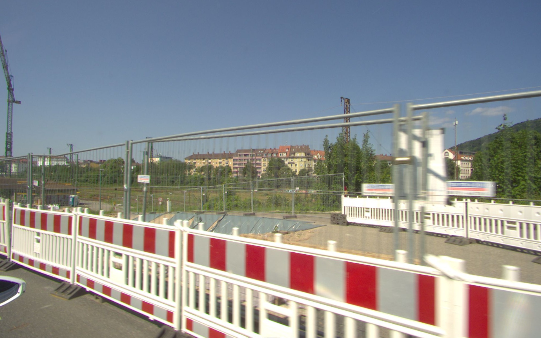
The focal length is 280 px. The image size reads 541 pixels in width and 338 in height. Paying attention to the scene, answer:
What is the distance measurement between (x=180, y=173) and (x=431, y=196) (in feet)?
8.19

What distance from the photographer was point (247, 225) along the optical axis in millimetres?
14208

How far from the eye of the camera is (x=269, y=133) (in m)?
2.80

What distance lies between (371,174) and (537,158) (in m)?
7.77

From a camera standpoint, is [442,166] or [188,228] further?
[188,228]

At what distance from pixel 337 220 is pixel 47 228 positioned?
902cm

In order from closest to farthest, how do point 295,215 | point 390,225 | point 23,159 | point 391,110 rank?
point 391,110 → point 23,159 → point 390,225 → point 295,215

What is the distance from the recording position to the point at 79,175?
4.39 metres

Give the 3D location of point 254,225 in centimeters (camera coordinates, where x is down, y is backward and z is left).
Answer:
(249, -1392, 85)

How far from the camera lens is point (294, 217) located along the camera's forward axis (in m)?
13.7

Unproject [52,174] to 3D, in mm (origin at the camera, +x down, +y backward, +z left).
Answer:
(6, -4932, 3892)

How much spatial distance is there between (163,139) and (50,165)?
3.32 metres

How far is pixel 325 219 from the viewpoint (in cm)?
1318

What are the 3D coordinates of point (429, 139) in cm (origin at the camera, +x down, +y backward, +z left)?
(-25, -208, -119)

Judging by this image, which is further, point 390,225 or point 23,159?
point 390,225

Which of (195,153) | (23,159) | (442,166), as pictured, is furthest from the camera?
(23,159)

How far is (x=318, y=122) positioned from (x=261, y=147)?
598 mm

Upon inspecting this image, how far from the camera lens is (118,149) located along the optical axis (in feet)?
12.8

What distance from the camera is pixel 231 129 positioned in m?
2.83

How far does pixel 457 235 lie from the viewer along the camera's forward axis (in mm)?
7557

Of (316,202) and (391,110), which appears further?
(316,202)

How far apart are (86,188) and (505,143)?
14.6 meters

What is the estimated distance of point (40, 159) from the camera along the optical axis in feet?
19.3
